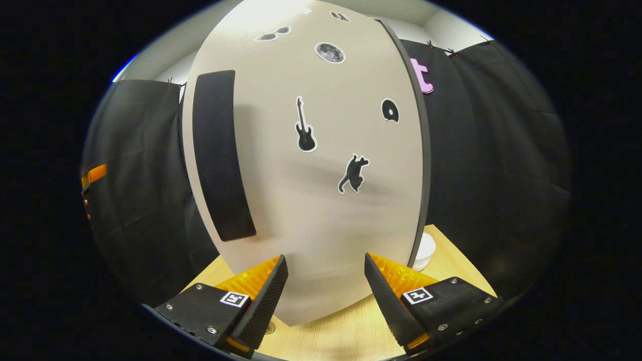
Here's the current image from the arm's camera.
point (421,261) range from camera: 44.0 cm
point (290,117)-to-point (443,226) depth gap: 68.1 cm
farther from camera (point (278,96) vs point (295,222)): point (295,222)
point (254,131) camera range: 12.8 cm
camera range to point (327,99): 15.3 cm
